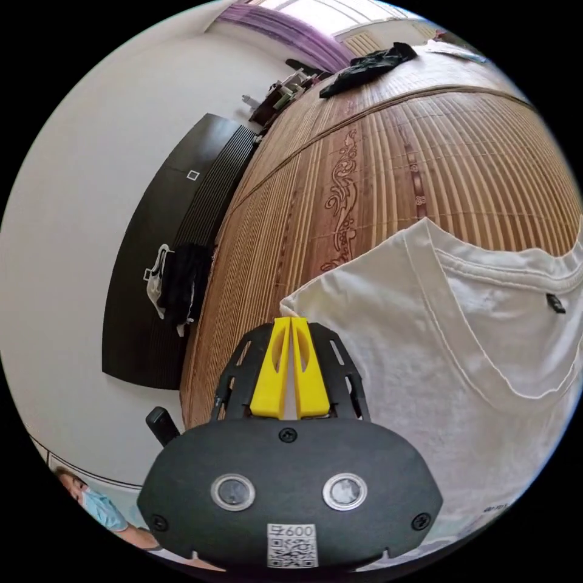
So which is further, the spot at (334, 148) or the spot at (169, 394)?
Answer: The spot at (169, 394).
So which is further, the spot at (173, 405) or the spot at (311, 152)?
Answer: The spot at (173, 405).
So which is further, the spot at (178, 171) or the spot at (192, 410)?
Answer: The spot at (178, 171).
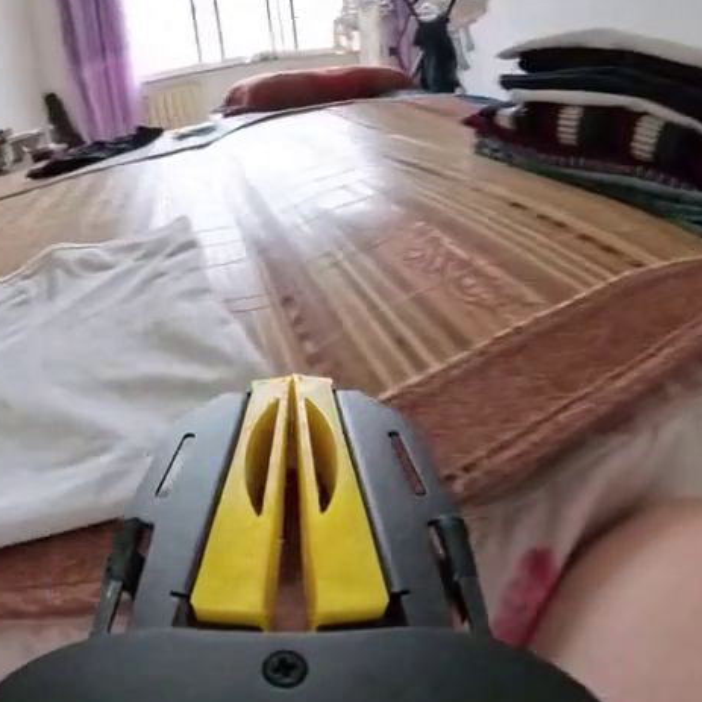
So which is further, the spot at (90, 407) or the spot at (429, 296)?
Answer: The spot at (429, 296).
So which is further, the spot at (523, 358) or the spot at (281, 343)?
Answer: The spot at (281, 343).
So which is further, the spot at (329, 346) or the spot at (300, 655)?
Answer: The spot at (329, 346).
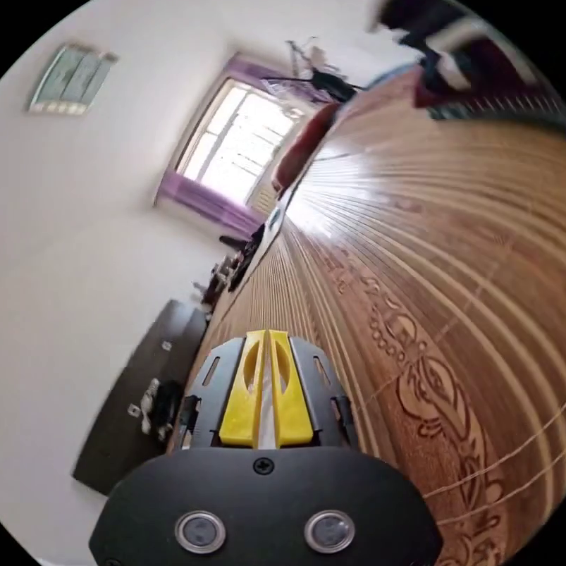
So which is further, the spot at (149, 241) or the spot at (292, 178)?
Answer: The spot at (149, 241).
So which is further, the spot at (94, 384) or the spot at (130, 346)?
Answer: The spot at (130, 346).
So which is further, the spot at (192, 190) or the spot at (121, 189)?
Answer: The spot at (192, 190).
